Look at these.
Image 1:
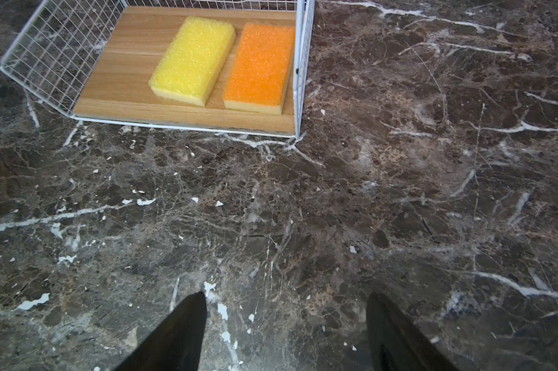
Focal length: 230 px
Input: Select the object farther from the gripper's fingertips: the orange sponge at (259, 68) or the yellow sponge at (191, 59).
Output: the yellow sponge
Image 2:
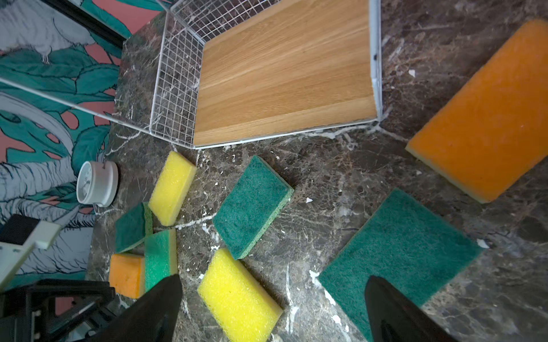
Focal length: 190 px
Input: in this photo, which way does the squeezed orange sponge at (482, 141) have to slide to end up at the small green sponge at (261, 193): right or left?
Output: left
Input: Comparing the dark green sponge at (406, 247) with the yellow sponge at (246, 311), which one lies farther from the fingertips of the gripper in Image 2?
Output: the yellow sponge
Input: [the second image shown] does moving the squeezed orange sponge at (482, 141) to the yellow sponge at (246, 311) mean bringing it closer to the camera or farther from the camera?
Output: farther
